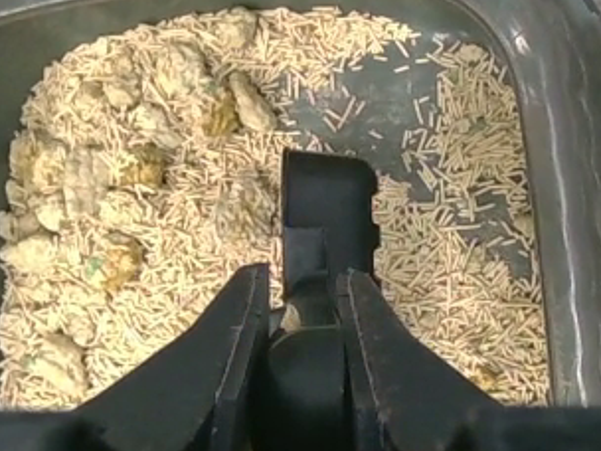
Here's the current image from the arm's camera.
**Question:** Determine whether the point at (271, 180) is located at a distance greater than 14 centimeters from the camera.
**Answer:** Yes

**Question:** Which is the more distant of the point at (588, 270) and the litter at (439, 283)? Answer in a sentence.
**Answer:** My answer is the litter at (439, 283).

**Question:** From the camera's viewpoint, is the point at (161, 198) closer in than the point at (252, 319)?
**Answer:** No

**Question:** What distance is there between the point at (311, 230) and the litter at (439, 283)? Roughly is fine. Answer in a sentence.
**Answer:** I'd say 12 centimeters.

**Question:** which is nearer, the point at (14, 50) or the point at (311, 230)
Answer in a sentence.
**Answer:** Pretty sure it's the point at (311, 230).

